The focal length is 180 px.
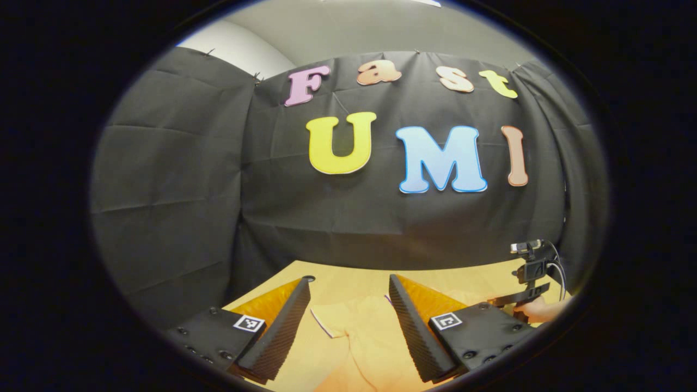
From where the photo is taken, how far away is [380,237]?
2.377ft

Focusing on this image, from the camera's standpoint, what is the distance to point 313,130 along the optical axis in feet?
2.881

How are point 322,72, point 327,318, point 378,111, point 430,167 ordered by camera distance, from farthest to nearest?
point 322,72 > point 378,111 > point 430,167 > point 327,318

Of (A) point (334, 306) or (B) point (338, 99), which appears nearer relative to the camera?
(A) point (334, 306)

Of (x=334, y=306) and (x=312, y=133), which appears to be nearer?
(x=334, y=306)

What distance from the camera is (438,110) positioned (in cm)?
69.4

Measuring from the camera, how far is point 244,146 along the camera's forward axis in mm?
1058

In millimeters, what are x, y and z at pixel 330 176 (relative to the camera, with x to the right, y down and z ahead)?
(-85, -131, 824)

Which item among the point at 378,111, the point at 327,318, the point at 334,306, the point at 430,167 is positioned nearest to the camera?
the point at 327,318

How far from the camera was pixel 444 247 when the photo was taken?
0.652m

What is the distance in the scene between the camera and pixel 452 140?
2.144 feet

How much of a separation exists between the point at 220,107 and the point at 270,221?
1.028m

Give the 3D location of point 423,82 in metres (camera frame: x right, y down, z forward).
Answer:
(0.433, -0.772, 0.714)

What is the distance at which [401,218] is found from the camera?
0.711 metres

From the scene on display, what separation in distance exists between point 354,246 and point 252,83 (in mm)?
1732

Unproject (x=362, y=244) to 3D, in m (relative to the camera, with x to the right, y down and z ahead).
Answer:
(0.064, 0.221, 0.747)

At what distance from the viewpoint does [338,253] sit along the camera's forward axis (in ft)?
2.577

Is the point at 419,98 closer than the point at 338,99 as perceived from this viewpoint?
Yes

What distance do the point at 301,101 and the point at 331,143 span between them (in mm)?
503

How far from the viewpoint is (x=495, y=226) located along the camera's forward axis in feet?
1.926

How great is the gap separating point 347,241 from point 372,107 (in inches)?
31.23

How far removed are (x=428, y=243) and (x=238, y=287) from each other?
1.173 m

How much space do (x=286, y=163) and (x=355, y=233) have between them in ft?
1.888
